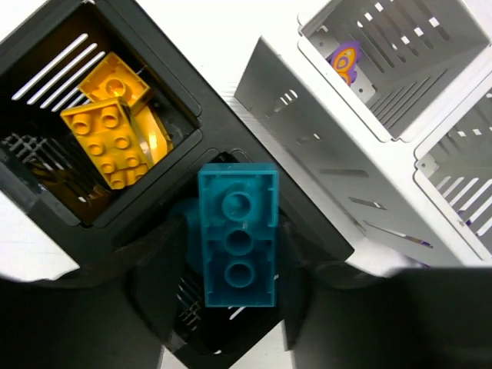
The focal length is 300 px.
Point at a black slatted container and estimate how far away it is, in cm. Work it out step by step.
Location: (48, 176)
Endpoints: (18, 205), (185, 59)
Apparent span = √((185 − 18)² + (205 − 59)²) = 222 px
Actual span ≈ 10.4 cm
Distance from the camera = focal length × actual span ÷ apparent span = 300 × 10.4 ÷ 222 = 14.1 cm
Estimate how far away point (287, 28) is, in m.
0.144
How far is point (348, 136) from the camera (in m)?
0.153
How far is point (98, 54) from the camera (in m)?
0.178
